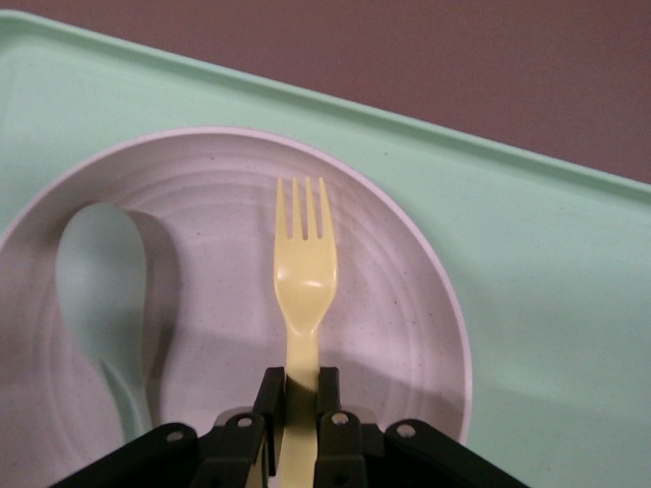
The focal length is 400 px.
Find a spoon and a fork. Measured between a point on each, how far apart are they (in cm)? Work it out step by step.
Spoon: pixel (100, 254), depth ≈ 15.0 cm
Fork: pixel (303, 258), depth ≈ 15.4 cm
Difference in the image plane ≈ 7.8 cm
Depth difference = 15.4 - 15.0 = 0.4 cm
Total distance = √(difference in the image plane² + depth difference²) = √(7.8² + 0.4²) = 7.8 cm
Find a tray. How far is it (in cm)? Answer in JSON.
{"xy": [539, 238], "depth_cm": 17.0}
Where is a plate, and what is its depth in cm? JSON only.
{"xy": [195, 187], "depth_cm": 16.6}
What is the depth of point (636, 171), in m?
0.169
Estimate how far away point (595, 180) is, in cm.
16.6
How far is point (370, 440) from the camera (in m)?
0.113
